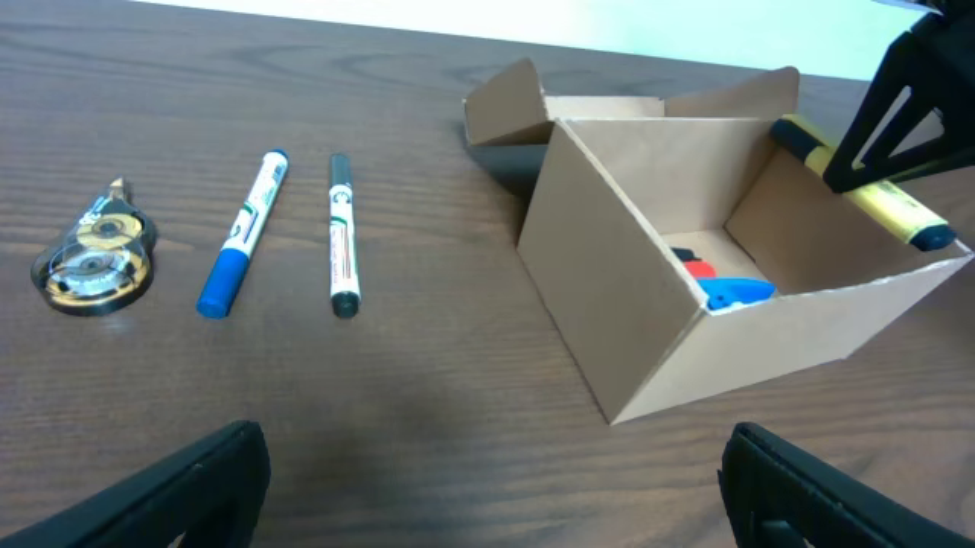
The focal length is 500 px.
Question: Which side border of the image, left or right, has more space between it and the box at 668,174?
(A) left (B) right
Answer: A

Question: To make the centring error on the box at 668,174 worse, should the camera be rotated right or left?
(A) right (B) left
Answer: B

Question: To push the marker at 232,265 off the farther of the photo's left and right edges, which side of it do I poke, right or left?
(A) left (B) right
Answer: A

